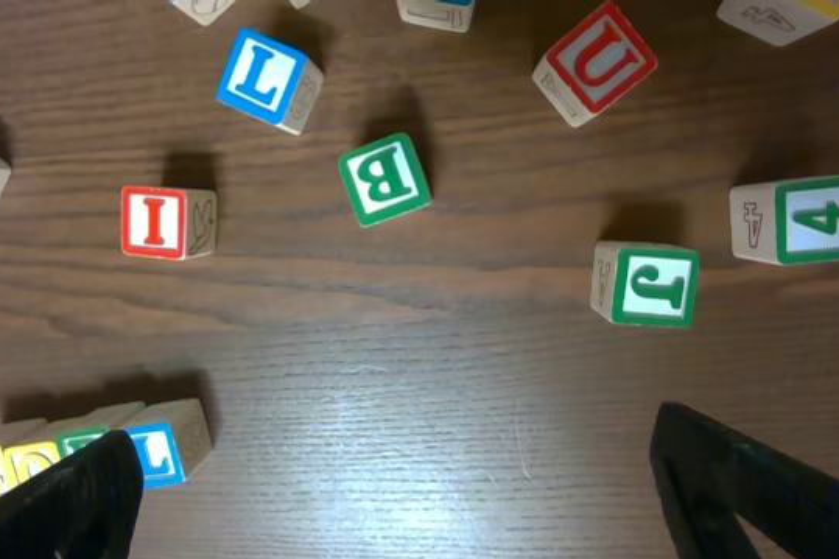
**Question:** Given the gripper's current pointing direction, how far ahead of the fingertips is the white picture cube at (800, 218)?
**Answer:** 106 mm.

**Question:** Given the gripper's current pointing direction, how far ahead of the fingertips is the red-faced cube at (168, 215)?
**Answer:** 134 mm.

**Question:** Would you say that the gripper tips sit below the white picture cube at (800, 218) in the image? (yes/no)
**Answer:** Yes.

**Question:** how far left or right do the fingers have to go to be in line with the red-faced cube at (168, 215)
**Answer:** Left by 91 mm.

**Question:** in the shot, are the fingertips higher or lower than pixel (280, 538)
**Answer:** Higher.

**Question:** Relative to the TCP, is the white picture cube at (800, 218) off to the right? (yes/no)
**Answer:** Yes.

